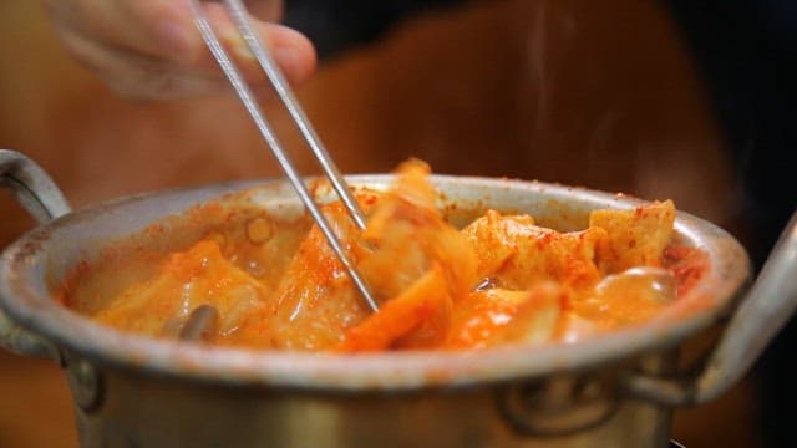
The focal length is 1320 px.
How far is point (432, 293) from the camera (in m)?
0.320
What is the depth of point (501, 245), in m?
0.382
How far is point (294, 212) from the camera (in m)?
0.428
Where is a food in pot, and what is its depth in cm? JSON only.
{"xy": [406, 280], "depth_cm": 33.9}
